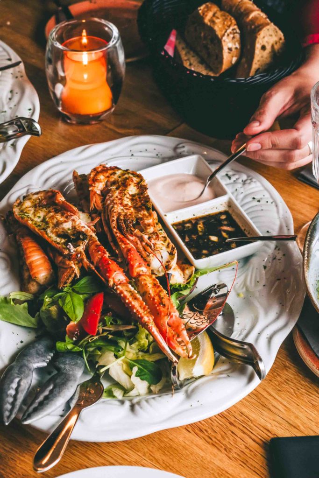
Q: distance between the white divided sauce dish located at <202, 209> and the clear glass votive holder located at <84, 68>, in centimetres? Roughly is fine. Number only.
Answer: 18
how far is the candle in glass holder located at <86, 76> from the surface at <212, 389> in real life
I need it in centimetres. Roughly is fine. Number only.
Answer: 34
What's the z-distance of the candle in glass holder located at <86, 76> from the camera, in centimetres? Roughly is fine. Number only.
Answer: 69
